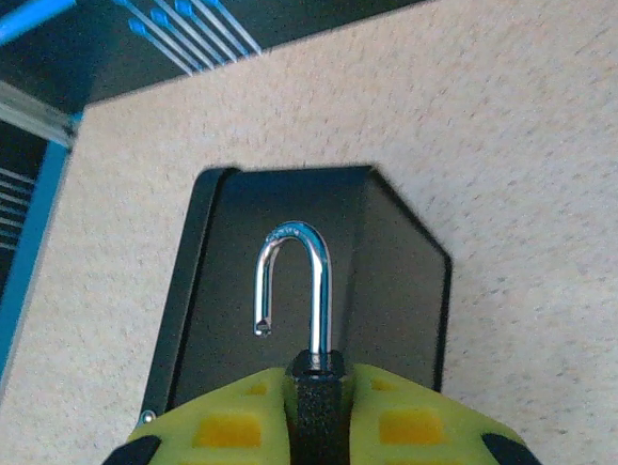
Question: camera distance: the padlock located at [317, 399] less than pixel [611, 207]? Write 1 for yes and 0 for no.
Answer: 1

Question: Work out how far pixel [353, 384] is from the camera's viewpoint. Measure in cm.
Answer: The photo places pixel [353, 384] at a depth of 7.6 cm.

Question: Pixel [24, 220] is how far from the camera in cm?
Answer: The camera depth at pixel [24, 220] is 67.1 cm.

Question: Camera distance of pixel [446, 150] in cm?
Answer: The estimated depth of pixel [446, 150] from the camera is 32.7 cm.

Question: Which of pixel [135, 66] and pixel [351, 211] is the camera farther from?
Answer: Of the pair pixel [135, 66] and pixel [351, 211], the one farther out is pixel [135, 66].

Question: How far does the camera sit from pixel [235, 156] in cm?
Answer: The estimated depth of pixel [235, 156] from the camera is 44.8 cm.

